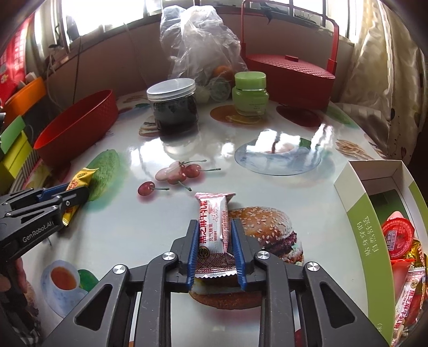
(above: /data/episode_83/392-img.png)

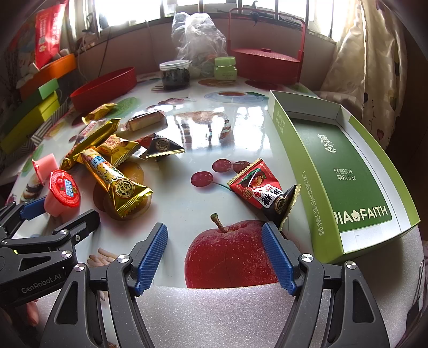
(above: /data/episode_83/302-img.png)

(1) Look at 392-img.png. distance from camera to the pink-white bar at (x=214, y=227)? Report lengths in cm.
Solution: Roughly 11.0 cm from the viewpoint.
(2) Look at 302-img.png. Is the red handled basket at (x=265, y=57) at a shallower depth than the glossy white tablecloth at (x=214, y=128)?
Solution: No.
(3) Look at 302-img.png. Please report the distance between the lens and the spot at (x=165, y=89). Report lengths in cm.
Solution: Around 32.5 cm.
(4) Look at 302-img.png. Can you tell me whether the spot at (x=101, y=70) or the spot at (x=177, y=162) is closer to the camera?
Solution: Closer: the spot at (x=177, y=162)
